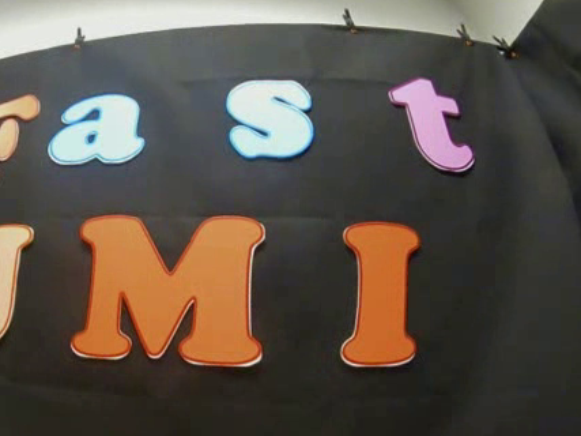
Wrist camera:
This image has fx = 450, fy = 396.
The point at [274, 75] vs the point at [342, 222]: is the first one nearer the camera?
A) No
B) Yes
A
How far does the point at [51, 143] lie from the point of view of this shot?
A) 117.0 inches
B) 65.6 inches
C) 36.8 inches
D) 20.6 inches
C
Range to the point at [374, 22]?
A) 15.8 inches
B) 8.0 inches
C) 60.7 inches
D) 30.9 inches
C
